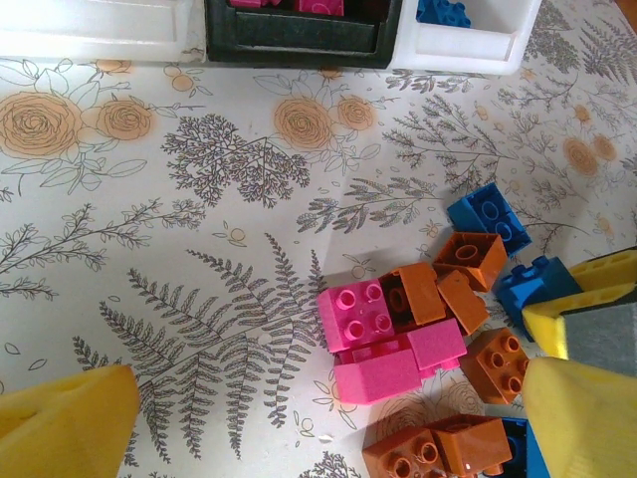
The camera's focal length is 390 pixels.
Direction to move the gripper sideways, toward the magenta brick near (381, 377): right.
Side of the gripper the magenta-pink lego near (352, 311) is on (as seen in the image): right
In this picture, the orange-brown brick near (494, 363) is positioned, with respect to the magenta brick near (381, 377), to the right.
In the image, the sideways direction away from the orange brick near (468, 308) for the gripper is left.
